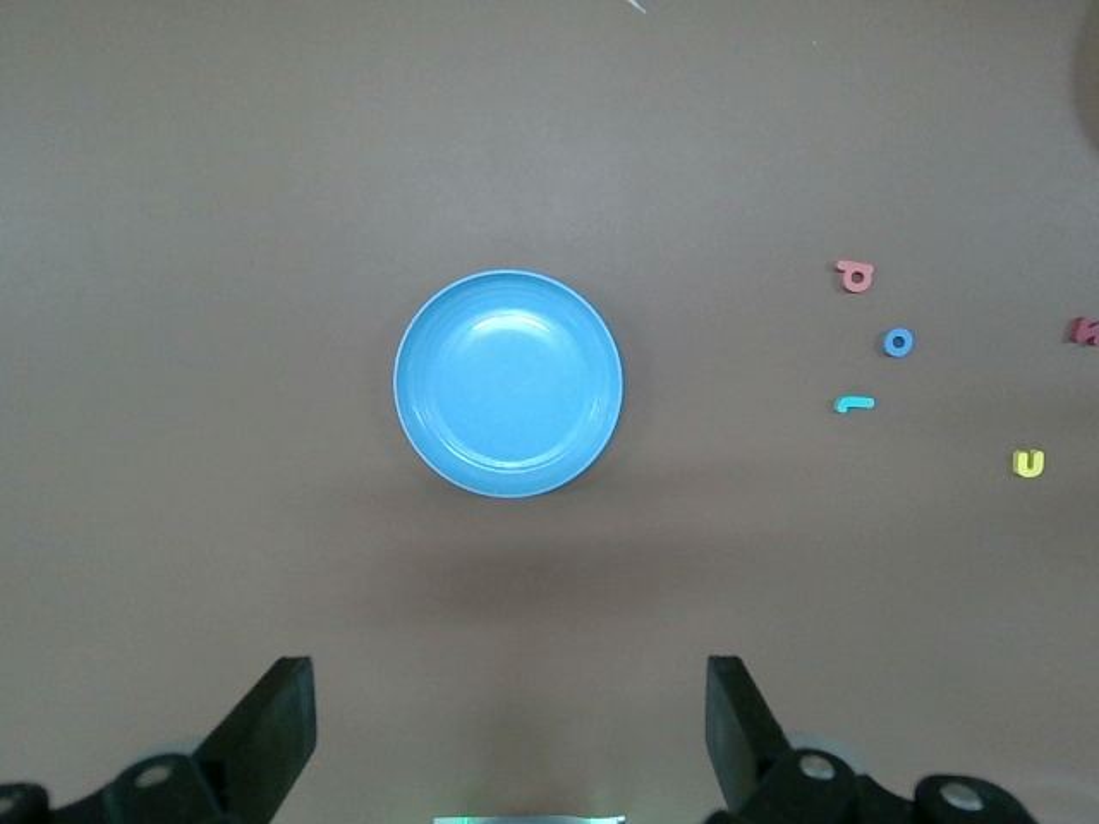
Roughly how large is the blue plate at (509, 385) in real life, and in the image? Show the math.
Actual size ≈ 19.9 cm
Opposite edges: (394, 383), (624, 383)
Size in pixels = 624 - 394 = 230 px
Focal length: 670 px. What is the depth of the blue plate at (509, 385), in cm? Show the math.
Distance = focal length * actual size / size in pixels = 670 * 19.9 / 230 = 58.0 cm
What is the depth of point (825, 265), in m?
0.581
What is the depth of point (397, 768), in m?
0.660
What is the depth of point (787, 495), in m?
0.614
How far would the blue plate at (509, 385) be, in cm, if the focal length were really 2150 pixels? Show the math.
Distance = focal length * actual size / size in pixels = 2150 * 19.9 / 230 = 186.0 cm
